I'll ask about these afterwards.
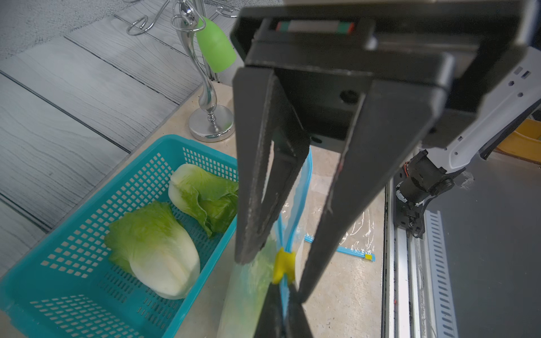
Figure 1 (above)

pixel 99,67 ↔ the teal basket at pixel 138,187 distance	28.2 cm
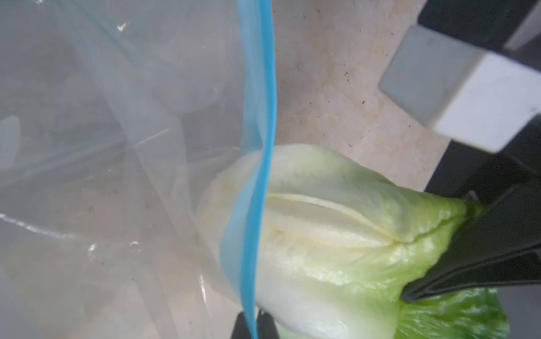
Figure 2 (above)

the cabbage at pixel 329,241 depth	10.2 cm
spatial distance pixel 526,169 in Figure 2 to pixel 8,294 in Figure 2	27.4 cm
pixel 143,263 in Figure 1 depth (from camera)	29.6 cm
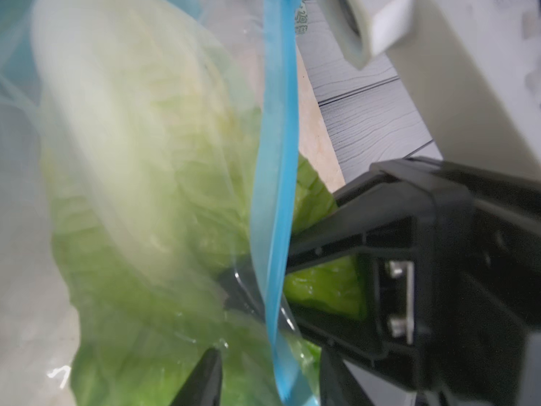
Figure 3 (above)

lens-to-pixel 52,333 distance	18.4 cm
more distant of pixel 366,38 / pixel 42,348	Pixel 42,348
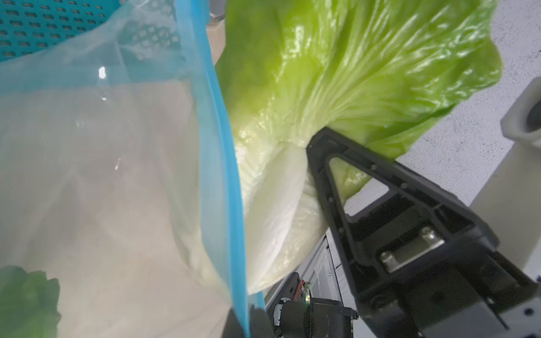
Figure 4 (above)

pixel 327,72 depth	11.1 cm
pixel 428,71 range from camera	11.4 cm
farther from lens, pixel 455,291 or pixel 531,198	Pixel 531,198
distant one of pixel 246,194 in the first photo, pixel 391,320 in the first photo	Pixel 391,320 in the first photo
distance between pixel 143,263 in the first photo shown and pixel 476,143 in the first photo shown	59.6 cm
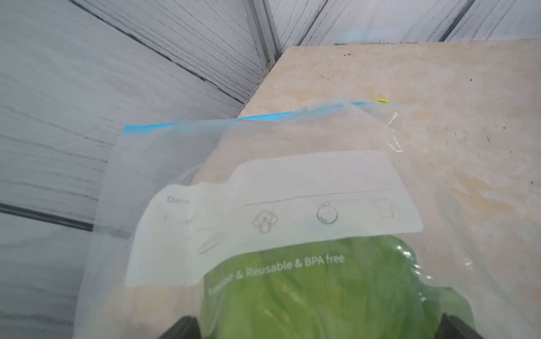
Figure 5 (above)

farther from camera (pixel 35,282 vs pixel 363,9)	Pixel 363,9
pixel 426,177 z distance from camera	18.1 cm
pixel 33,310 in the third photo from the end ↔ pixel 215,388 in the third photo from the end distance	19.5 cm
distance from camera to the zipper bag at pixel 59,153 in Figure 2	16.3 cm
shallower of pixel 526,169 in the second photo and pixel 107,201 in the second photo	Pixel 526,169 in the second photo
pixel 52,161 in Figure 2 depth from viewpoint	16.1 cm
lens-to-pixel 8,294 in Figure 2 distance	14.7 cm
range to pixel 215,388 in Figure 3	7.5 cm
